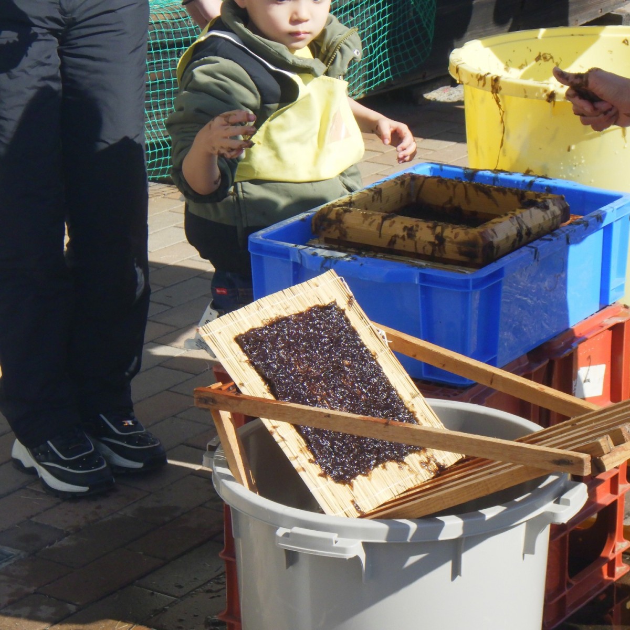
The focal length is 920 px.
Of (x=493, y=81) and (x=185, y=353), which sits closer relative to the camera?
(x=493, y=81)

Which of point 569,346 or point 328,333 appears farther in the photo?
point 569,346

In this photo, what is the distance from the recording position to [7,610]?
8.04 ft

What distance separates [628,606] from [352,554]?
1.21 m

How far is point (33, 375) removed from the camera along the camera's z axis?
2.88 m

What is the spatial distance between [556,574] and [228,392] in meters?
1.02

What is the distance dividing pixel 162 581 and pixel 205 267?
2440mm

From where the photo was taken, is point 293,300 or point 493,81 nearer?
point 293,300

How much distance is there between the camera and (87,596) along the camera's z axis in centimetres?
250

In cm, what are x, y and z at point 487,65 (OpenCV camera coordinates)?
(63, -91, 336)

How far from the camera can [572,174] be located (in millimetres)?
2906

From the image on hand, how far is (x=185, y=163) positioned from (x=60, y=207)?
583 millimetres

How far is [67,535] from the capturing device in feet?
9.11

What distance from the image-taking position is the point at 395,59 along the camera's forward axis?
7125 mm

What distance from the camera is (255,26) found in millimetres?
2604

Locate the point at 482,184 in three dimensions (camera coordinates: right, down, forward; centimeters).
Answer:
(47, -36, 258)

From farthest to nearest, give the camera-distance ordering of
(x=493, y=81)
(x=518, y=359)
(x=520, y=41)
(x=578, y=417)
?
(x=520, y=41)
(x=493, y=81)
(x=518, y=359)
(x=578, y=417)

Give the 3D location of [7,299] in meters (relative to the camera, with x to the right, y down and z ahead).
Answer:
(-0.94, -0.05, 2.81)

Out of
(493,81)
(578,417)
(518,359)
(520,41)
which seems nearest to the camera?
(578,417)

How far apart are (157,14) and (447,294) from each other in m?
4.47

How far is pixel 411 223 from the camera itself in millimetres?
2301

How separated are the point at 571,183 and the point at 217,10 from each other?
4.87 feet

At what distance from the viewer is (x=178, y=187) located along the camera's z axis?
257 cm
